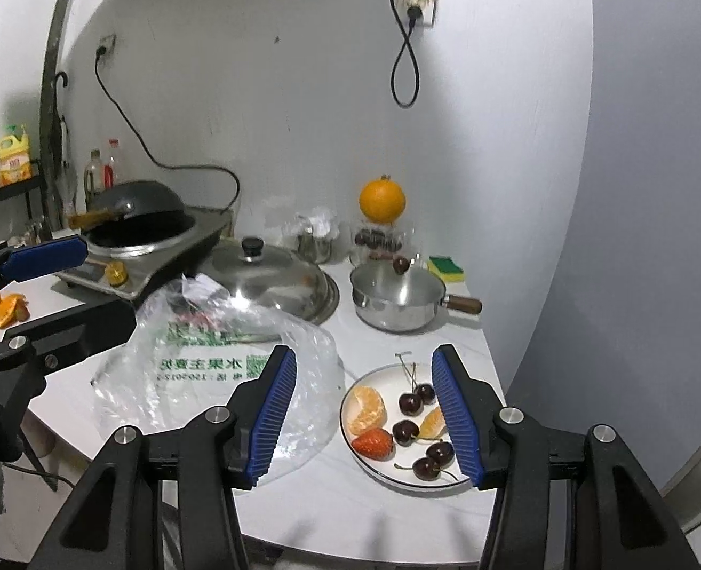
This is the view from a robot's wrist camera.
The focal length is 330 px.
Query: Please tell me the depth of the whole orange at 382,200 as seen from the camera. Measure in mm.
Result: 624
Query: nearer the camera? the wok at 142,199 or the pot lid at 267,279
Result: pot lid
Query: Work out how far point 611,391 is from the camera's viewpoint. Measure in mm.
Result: 357
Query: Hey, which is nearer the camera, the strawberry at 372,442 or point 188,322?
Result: strawberry at 372,442
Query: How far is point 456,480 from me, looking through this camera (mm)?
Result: 280
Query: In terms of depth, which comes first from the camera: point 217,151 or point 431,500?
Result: point 431,500
